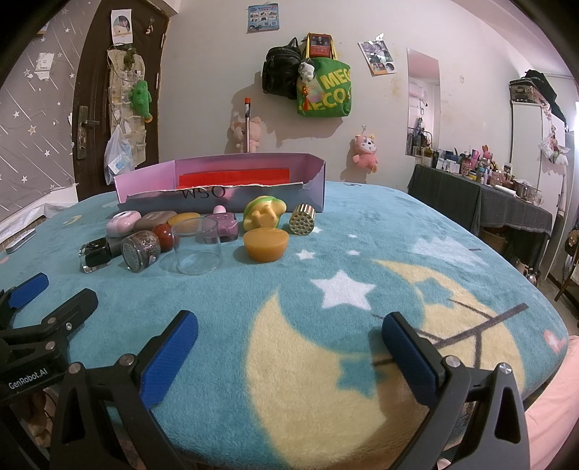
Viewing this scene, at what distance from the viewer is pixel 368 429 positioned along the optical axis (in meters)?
0.06

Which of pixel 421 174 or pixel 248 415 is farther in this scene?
pixel 421 174

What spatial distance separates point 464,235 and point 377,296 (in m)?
0.22

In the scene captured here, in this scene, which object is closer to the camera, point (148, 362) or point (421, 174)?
point (148, 362)

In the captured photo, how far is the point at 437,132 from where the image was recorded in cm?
120.3

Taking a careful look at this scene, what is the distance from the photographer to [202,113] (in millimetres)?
1178

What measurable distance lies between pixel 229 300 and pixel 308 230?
117mm

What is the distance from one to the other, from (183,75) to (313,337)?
1707 millimetres

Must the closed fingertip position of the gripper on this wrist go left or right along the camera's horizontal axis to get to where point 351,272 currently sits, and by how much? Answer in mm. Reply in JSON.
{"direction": "right", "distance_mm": 45}

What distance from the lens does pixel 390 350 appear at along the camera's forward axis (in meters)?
0.09

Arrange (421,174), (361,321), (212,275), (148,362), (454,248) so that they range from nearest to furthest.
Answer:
(148,362)
(361,321)
(212,275)
(454,248)
(421,174)

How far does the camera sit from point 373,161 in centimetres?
126.0

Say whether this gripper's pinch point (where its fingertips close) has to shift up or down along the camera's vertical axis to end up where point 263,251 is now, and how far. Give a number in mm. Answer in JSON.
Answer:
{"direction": "up", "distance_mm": 36}

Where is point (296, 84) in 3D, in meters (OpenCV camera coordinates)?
(0.035, -0.950, 1.001)

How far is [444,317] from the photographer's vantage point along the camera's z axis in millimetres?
113

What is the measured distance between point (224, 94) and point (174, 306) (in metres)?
1.49

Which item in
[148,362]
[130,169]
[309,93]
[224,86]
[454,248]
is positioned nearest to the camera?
[148,362]

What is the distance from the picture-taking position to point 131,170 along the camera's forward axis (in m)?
0.87

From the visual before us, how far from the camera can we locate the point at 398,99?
44.16 inches

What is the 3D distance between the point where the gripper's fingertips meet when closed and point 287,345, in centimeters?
2.8

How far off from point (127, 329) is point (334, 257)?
16.1 centimetres

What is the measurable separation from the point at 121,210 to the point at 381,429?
1.249 ft

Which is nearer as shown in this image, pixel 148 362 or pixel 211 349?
pixel 148 362

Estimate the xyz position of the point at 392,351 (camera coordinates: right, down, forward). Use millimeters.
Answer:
(49, 48, 91)

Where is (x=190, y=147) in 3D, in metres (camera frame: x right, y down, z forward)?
(-0.672, -0.704, 1.282)

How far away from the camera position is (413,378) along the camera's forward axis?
0.07 m

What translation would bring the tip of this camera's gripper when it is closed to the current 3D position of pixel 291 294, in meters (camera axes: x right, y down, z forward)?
(0.000, -0.009, 0.010)
